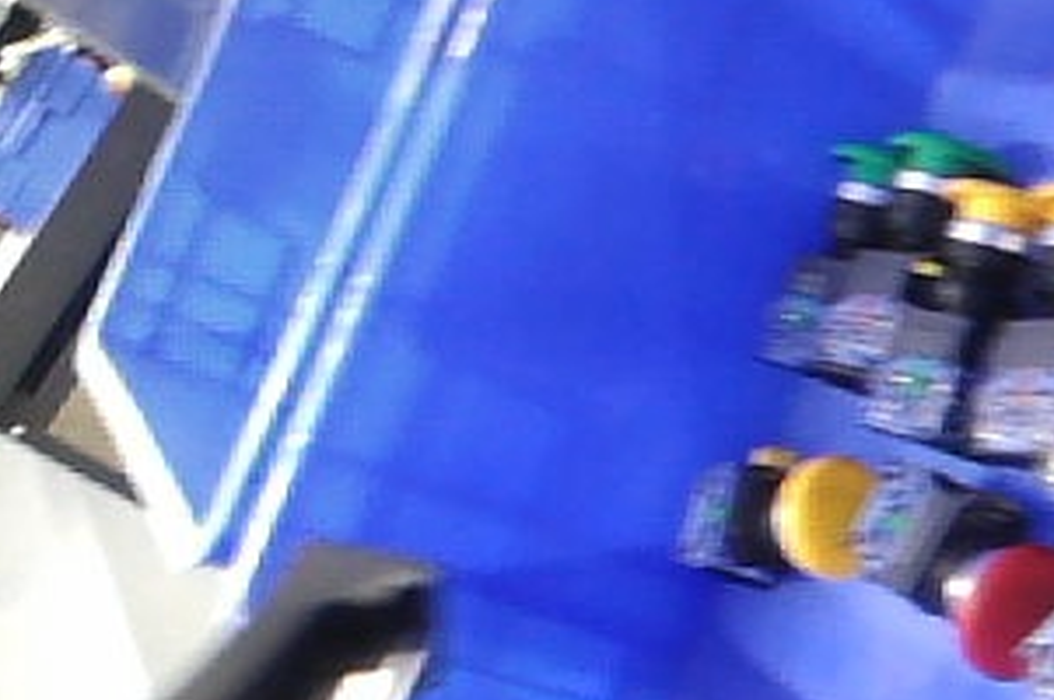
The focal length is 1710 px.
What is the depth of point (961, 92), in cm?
55.4
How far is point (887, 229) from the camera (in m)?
0.515
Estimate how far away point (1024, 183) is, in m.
0.510
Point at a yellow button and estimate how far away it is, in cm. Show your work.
Position in the image: (821, 495)
Edge pixels: (809, 571), (833, 455)
Span in the image = √((833 − 809)² + (571 − 455)²) = 118 px
True span ≈ 3.5 cm
Distance from the camera = focal length × true span ÷ span in the image = 1710 × 3.5 ÷ 118 = 50.7 cm
